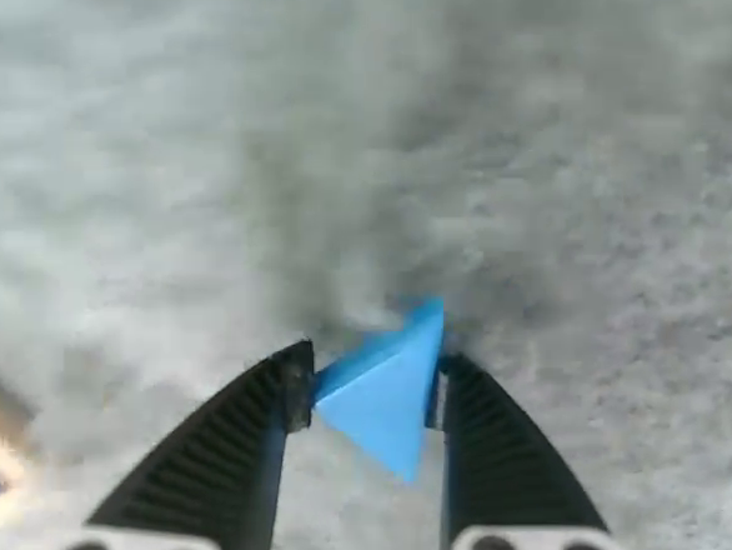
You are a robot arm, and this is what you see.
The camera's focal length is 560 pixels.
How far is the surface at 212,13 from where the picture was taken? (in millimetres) About 90 millimetres
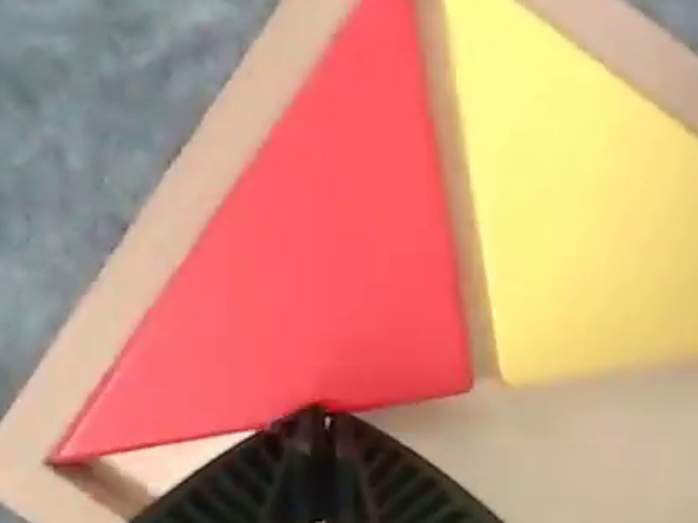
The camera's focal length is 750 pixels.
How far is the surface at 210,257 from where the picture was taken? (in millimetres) About 122 millimetres
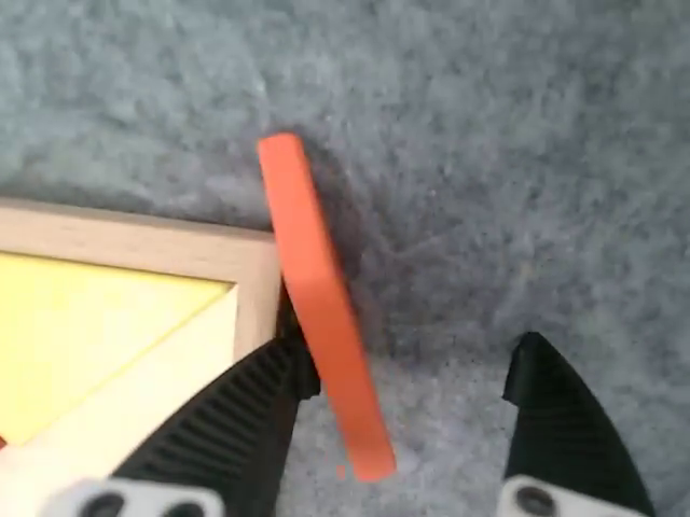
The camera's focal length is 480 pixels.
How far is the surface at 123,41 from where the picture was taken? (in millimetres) About 103 millimetres
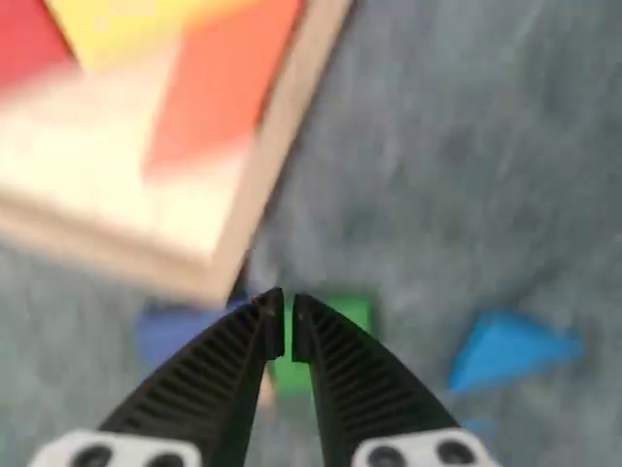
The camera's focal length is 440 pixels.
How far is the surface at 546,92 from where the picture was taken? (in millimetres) About 133 millimetres
